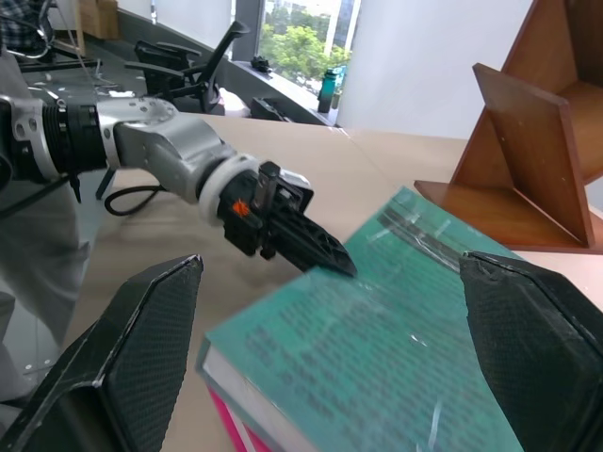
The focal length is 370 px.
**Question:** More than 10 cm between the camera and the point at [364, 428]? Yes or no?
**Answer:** Yes.

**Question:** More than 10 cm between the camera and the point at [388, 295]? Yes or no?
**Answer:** Yes.

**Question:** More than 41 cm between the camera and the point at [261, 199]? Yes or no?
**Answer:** No.

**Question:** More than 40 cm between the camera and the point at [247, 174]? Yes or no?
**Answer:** No.

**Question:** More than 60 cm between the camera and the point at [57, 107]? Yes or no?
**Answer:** No.

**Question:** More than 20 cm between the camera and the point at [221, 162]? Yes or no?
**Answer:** Yes.

